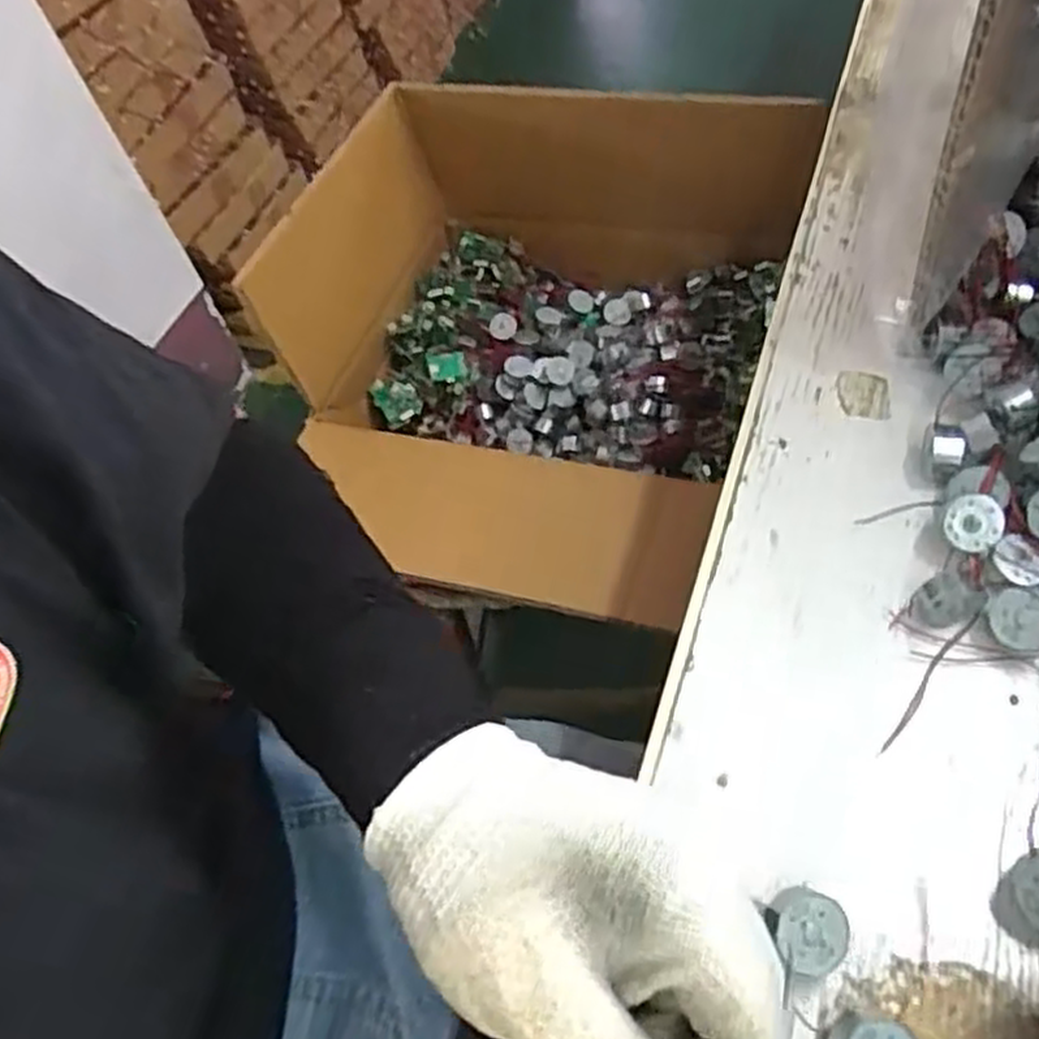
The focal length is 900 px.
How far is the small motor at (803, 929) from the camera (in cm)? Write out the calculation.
Opposite edges: (807, 887), (807, 983)
True size: about 3.1 cm
Size in pixels = 983 - 887 = 96 px
Depth = focal length * true size / size in pixels = 900 * 3.1 / 96 = 29.1 cm
